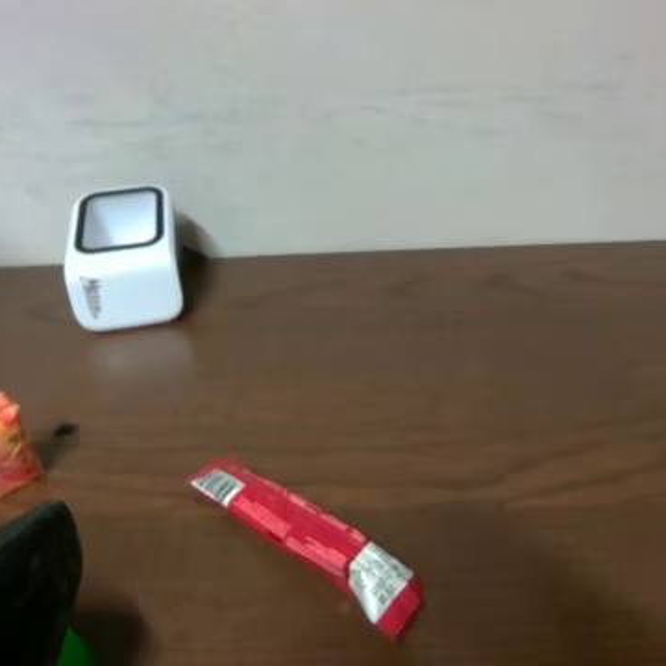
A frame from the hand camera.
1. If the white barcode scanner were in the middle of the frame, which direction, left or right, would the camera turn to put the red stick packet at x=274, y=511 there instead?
right
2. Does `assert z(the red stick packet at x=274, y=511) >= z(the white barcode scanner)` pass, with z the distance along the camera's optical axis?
no
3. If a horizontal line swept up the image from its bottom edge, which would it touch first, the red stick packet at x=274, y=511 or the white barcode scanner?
the red stick packet
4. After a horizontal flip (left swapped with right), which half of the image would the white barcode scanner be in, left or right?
right
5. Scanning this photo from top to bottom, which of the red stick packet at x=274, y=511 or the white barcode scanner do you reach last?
the red stick packet
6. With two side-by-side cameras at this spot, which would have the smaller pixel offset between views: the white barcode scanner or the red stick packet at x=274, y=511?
the white barcode scanner
